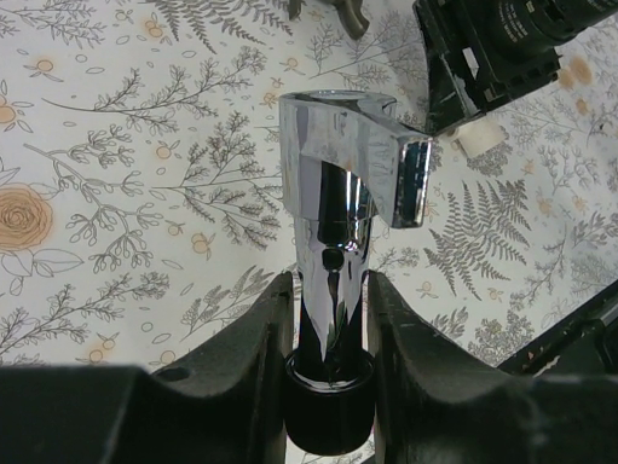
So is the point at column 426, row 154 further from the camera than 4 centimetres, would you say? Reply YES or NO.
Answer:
YES
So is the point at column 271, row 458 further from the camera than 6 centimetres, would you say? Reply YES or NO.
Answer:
YES
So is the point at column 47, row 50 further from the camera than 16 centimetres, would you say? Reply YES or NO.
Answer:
YES
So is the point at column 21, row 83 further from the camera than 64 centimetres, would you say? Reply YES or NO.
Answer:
NO
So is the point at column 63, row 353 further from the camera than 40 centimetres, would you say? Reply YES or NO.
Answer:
NO
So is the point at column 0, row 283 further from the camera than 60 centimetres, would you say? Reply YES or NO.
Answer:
NO
